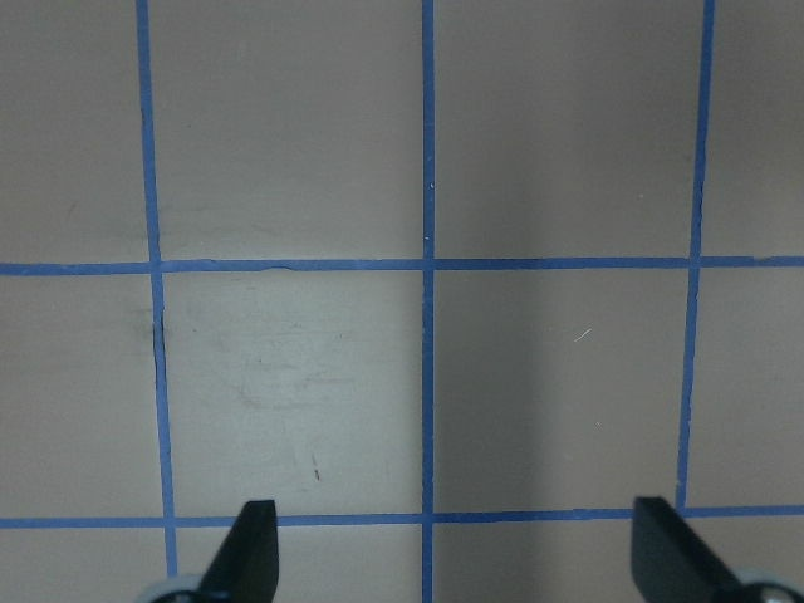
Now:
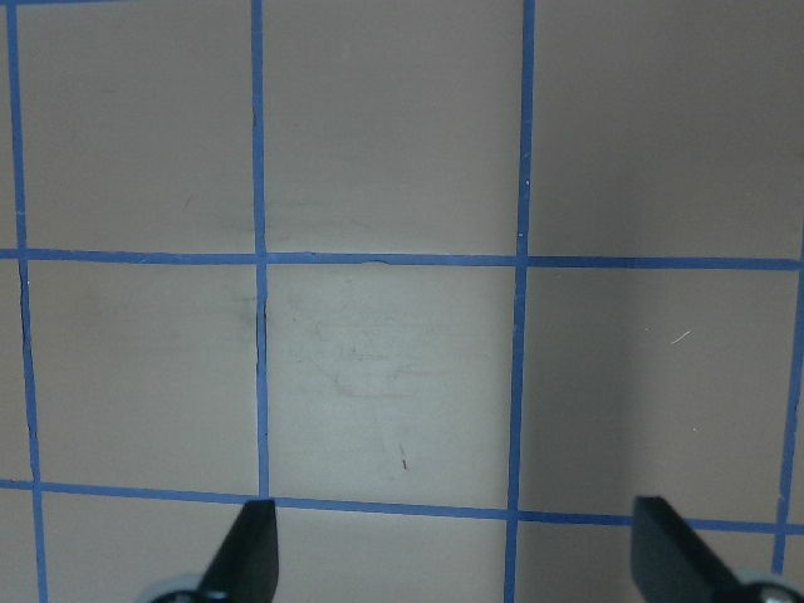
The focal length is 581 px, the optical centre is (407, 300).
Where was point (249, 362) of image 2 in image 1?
[147, 377]
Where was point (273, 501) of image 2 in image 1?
[179, 522]
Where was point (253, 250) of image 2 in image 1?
[146, 259]
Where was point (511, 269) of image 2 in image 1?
[419, 272]
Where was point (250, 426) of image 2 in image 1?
[151, 445]
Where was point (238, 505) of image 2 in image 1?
[142, 528]
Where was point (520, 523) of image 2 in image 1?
[435, 525]
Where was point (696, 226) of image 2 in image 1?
[594, 227]
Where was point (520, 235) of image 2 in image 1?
[426, 238]
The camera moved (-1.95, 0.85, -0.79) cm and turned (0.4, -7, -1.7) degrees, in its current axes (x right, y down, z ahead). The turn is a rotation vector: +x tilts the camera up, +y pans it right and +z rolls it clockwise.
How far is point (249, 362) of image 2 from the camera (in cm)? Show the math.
In image 1: (147, 377)
Lens distortion: small
Without the rotation = (147, 377) rotated by (-0.4, 7, 1.7) degrees = (226, 371)
Shift in x = 226 − 249 = -23 px
Pixels from centre = 226 − 407 = -181 px
Depth = (focal length × move right − pixels from centre × move ahead) ÷ shift = (581 × (-1.95) − (-181) × (-0.79)) ÷ (-23) = (-1132.95 − 142.99) ÷ (-23) = -1275.94 ÷ (-23) = 55.5 cm
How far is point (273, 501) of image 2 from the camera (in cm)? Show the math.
In image 1: (179, 522)
Lens distortion: small
Without the rotation = (179, 522) rotated by (-0.4, 7, 1.7) degrees = (251, 512)
Shift in x = 251 − 273 = -22 px
Pixels from centre = 251 − 407 = -156 px
Depth = (focal length × move right − pixels from centre × move ahead) ÷ shift = (581 × (-1.95) − (-156) × (-0.79)) ÷ (-22) = (-1132.95 − 123.24) ÷ (-22) = -1256.19 ÷ (-22) = 57.1 cm
